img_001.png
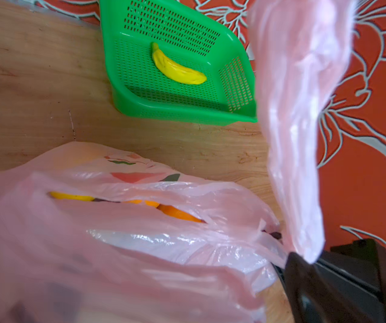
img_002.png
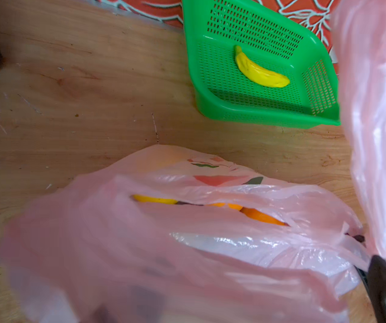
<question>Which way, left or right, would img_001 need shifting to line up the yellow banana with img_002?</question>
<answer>right</answer>
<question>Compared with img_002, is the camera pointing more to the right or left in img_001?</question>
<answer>right</answer>
